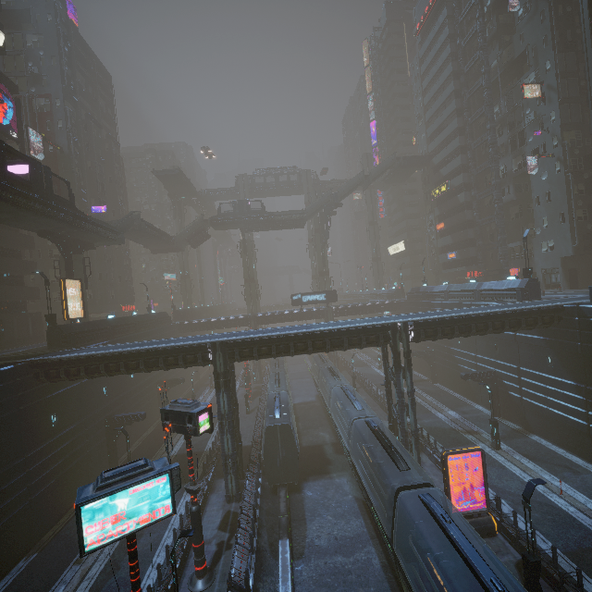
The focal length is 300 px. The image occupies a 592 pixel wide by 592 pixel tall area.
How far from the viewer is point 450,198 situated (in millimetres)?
52000

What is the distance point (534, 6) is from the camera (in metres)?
36.1

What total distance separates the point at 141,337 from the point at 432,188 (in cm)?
5855

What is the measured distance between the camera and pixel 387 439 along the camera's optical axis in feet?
60.0

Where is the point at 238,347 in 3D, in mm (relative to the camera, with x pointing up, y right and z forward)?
(-3705, -4172, 21359)

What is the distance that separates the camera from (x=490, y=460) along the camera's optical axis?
23.8m

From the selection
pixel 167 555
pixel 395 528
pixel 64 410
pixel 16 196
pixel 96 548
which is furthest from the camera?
pixel 64 410

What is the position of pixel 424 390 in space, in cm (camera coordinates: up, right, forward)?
(-1296, 1752, 4047)

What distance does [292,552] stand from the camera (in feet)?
59.8

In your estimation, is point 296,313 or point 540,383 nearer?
point 540,383

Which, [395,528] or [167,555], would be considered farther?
[167,555]

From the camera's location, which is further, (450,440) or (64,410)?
(450,440)

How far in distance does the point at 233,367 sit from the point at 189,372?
34.3 m

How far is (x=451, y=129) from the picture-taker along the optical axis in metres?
49.1

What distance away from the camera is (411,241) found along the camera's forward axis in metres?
74.4

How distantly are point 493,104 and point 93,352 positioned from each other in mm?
56658

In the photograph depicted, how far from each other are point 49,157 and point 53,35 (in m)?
17.2

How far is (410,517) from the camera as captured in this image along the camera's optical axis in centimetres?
1411

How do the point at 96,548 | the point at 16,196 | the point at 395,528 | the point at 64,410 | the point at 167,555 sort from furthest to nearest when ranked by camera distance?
the point at 64,410 > the point at 16,196 > the point at 167,555 > the point at 395,528 > the point at 96,548

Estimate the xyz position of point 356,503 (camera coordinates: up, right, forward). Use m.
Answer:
(-15.36, 4.48, 21.89)

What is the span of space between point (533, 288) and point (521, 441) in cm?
1375

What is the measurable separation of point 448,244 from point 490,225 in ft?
26.1

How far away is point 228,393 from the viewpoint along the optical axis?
21.7 m
